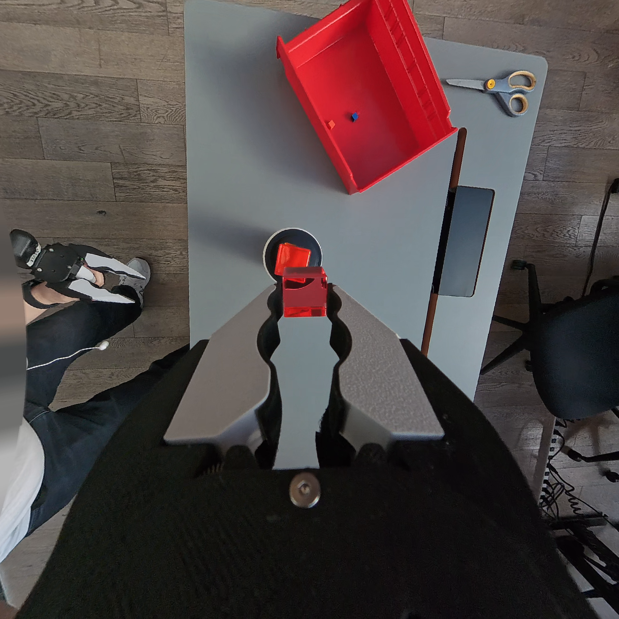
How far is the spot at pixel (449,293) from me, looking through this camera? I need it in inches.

Looks like 25.6 in.

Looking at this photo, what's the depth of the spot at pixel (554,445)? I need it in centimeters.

The depth is 171.0 cm.

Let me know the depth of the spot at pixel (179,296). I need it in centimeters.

Depth: 131.9 cm.

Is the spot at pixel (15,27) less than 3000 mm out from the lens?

Yep.

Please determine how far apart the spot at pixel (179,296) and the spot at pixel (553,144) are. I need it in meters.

Around 2.066 m, point to point.

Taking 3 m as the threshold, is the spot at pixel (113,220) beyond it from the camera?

Nope.

